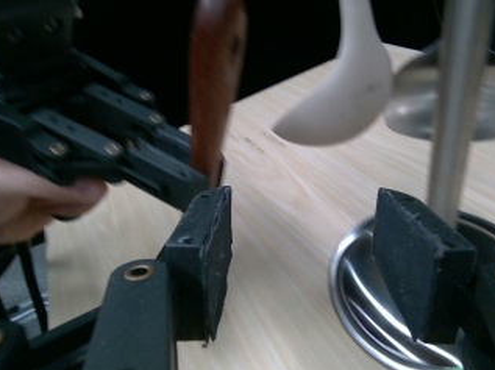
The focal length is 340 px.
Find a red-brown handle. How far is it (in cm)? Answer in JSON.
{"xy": [220, 16], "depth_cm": 11.2}
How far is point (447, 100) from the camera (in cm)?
15.3
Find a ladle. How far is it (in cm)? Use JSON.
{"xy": [342, 106], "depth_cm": 18.6}
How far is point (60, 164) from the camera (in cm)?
15.3
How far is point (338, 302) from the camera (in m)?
0.244
